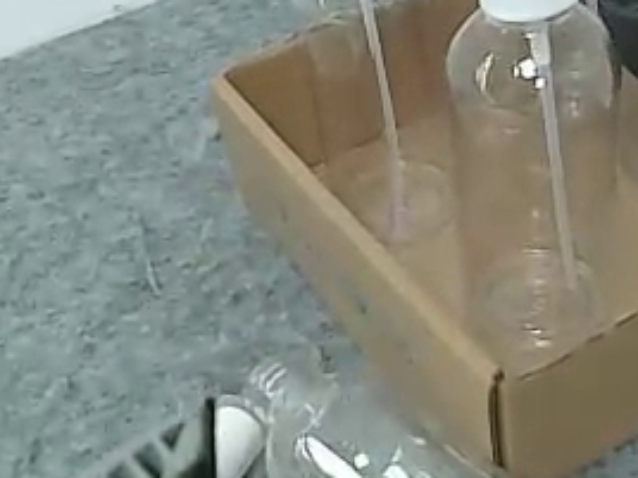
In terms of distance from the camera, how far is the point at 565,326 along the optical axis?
0.302 m

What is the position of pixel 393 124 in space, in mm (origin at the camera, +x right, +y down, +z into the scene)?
(23, -35, 327)

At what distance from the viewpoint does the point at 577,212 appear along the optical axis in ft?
0.891

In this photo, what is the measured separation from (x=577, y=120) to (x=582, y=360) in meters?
0.056

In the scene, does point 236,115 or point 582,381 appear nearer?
point 582,381

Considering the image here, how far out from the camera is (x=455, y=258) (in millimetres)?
327

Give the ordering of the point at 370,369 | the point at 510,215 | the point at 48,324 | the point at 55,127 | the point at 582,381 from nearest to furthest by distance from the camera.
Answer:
the point at 582,381, the point at 510,215, the point at 370,369, the point at 48,324, the point at 55,127

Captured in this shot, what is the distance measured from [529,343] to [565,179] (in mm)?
57

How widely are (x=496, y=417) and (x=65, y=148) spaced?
0.229 metres

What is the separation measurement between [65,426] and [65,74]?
7.39 inches

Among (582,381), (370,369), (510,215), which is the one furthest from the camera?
(370,369)

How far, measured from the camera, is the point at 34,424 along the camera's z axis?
0.308m

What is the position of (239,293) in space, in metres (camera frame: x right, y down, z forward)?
(-0.025, 0.017, 0.333)

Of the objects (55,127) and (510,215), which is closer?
(510,215)

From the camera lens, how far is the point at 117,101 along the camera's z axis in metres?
0.423

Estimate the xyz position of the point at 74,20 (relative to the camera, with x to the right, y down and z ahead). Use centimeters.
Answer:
(-10.6, -9.5, 46.7)

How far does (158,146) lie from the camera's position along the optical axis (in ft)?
1.300

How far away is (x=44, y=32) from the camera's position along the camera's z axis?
0.465 meters

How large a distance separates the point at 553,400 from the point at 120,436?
0.408ft

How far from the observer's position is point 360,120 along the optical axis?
0.331m

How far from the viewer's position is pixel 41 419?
30.8 centimetres

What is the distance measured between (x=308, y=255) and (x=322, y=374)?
0.115 ft

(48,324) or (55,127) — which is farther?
(55,127)
